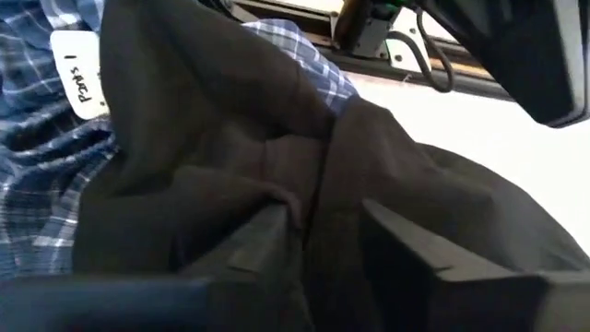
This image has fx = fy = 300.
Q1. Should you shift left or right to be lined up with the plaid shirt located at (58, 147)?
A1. Left.

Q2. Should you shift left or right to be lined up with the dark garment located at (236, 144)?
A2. Left.

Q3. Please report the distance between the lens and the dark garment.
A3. 14.8 cm.

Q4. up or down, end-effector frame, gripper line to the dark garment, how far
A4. Up 1.4 cm.

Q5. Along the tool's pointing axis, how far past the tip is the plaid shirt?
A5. 5.4 cm.

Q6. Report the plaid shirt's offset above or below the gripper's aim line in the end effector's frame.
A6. Up 1.0 cm.

